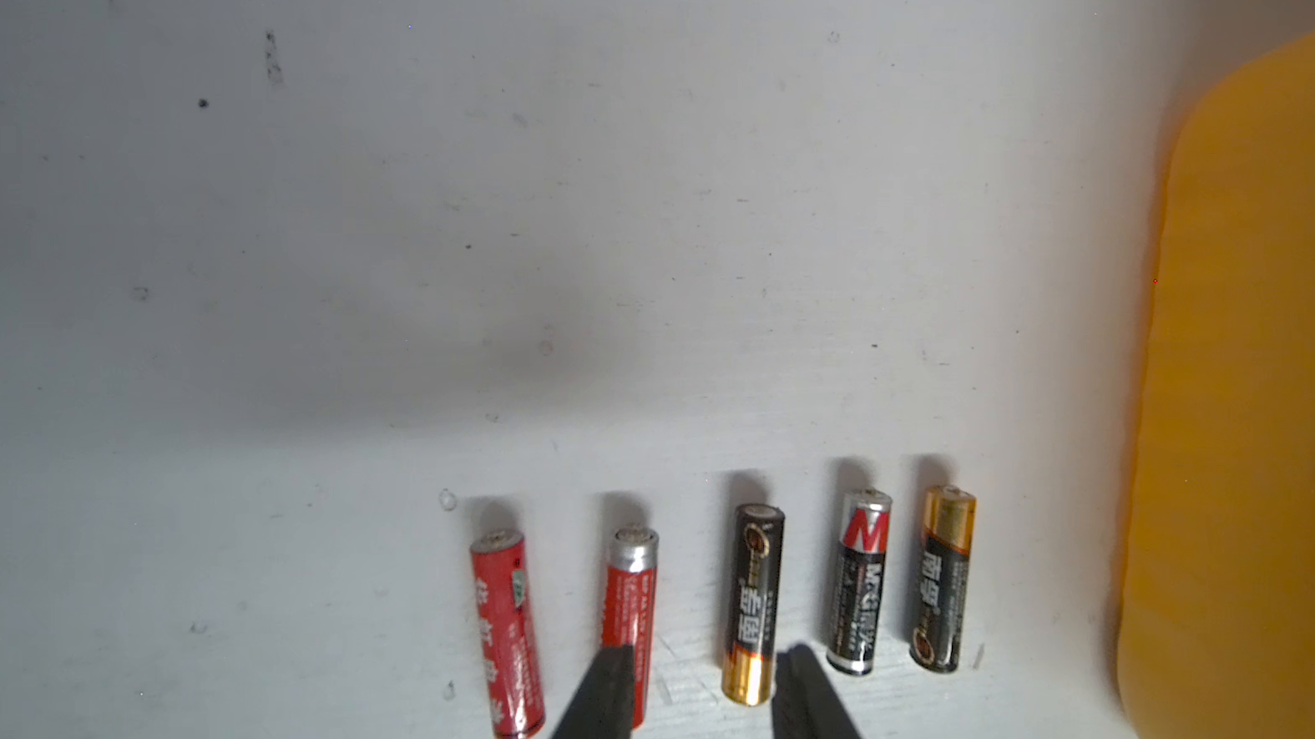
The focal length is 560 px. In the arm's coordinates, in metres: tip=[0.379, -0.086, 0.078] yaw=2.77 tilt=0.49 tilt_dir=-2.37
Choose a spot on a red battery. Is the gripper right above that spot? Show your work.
Red battery: at (629, 613)
Going straight down, the gripper lands at: (663, 546)
Offset right in the image: about -0.009 m
Offset up in the image: about -0.014 m
Image right, in the arm's axes = (cos(yaw), sin(yaw)) = (cos(2.77), sin(2.77)) = (-0.932, 0.363)
Image up, in the arm's axes = (-sin(yaw), cos(yaw)) = (-0.363, -0.932)
Move = offset right * image right + offset up * image up = -0.009 * (-0.932, 0.363) + (-0.014) * (-0.363, -0.932) = (0.013, 0.010) m
New position = tip + move = (0.379, -0.086) + (0.013, 0.010) = (0.392, -0.076) m
Distance to move = sqrt(0.013^2 + 0.010^2) = 0.016 m
Lined up (within 0.02 m)? 0.016 < 0.02, so yes
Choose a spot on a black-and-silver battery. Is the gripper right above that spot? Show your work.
Black-and-silver battery: at (859, 587)
Going straight down, the gripper lands at: (663, 546)
Offset right in the image: about 0.055 m
Offset up in the image: about -0.014 m
Image right, in the arm's axes = (cos(yaw), sin(yaw)) = (cos(2.77), sin(2.77)) = (-0.932, 0.363)
Image up, in the arm's axes = (-sin(yaw), cos(yaw)) = (-0.363, -0.932)
Move = offset right * image right + offset up * image up = 0.055 * (-0.932, 0.363) + (-0.014) * (-0.363, -0.932) = (-0.046, 0.033) m
New position = tip + move = (0.379, -0.086) + (-0.046, 0.033) = (0.333, -0.053) m
Distance to move = sqrt((-0.046)^2 + 0.033^2) = 0.057 m
Lined up (within 0.02 m)? 0.057 >= 0.02, so no
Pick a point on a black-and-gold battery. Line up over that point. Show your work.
Black-and-gold battery: at (754, 604)
Going straight down, the gripper lands at: (663, 546)
Offset right in the image: about 0.023 m
Offset up in the image: about -0.016 m
Image right, in the arm's axes = (cos(yaw), sin(yaw)) = (cos(2.77), sin(2.77)) = (-0.932, 0.363)
Image up, in the arm's axes = (-sin(yaw), cos(yaw)) = (-0.363, -0.932)
Move = offset right * image right + offset up * image up = 0.023 * (-0.932, 0.363) + (-0.016) * (-0.363, -0.932) = (-0.016, 0.023) m
New position = tip + move = (0.379, -0.086) + (-0.016, 0.023) = (0.363, -0.063) m
Distance to move = sqrt((-0.016)^2 + 0.023^2) = 0.028 m
Lined up before moving (within 0.02 m)? 0.028 >= 0.02, so no
